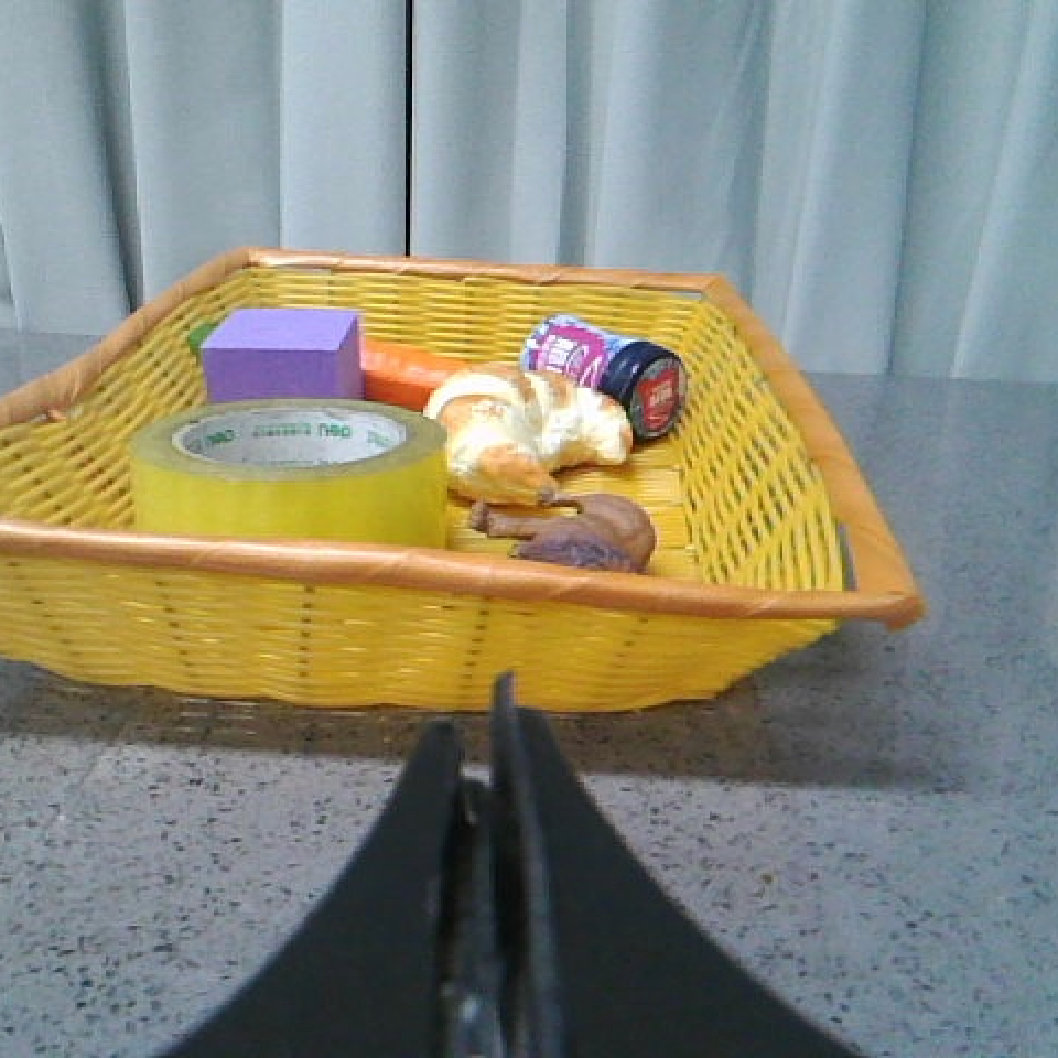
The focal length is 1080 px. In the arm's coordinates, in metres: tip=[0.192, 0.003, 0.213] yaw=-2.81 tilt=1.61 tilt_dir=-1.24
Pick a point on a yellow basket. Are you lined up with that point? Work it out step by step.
Yellow basket: pixel (364, 624)
Going straight down, the gripper lands: below the picture
Gap right in the picture ≈ -0.030 m
Gap up in the picture ≈ 0.161 m
Picture right, in the arm's axes = (cos(yaw), sin(yaw)) = (cos(-2.81), sin(-2.81)) = (-0.946, -0.326)
Picture up, in the arm's axes = (-sin(yaw), cos(yaw)) = (0.326, -0.946)
Move = gap right × picture right + gap up × picture up = -0.030 × (-0.946, -0.326) + 0.161 × (0.326, -0.946) = (0.081, -0.143) m
New position = tip + move = (0.192, 0.003) + (0.081, -0.143) = (0.273, -0.140) m
Distance to move = √(0.081² + (-0.143)²) = 0.164 m
Lined up (within 0.02 m)? 0.164 ≥ 0.02, so no
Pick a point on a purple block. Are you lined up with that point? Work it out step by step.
Purple block: pixel (278, 355)
Going straight down, the gripper lands: below the picture
Gap right in the picture ≈ -0.086 m
Gap up in the picture ≈ 0.361 m
Picture right, in the arm's axes = (cos(yaw), sin(yaw)) = (cos(-2.81), sin(-2.81)) = (-0.946, -0.326)
Picture up, in the arm's axes = (-sin(yaw), cos(yaw)) = (0.326, -0.946)
Move = gap right × picture right + gap up × picture up = -0.086 × (-0.946, -0.326) + 0.361 × (0.326, -0.946) = (0.199, -0.313) m
New position = tip + move = (0.192, 0.003) + (0.199, -0.313) = (0.391, -0.310) m
Distance to move = √(0.199² + (-0.313)²) = 0.371 m
Lined up (within 0.02 m)? 0.371 ≥ 0.02, so no
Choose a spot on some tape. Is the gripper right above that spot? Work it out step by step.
Tape: pixel (289, 468)
Going straight down, the gripper lands: below the picture
Gap right in the picture ≈ -0.061 m
Gap up in the picture ≈ 0.229 m
Picture right, in the arm's axes = (cos(yaw), sin(yaw)) = (cos(-2.81), sin(-2.81)) = (-0.946, -0.326)
Picture up, in the arm's axes = (-sin(yaw), cos(yaw)) = (0.326, -0.946)
Move = gap right × picture right + gap up × picture up = -0.061 × (-0.946, -0.326) + 0.229 × (0.326, -0.946) = (0.132, -0.197) m
New position = tip + move = (0.192, 0.003) + (0.132, -0.197) = (0.324, -0.194) m
Distance to move = √(0.132² + (-0.197)²) = 0.237 m
Lined up (within 0.02 m)? 0.237 ≥ 0.02, so no
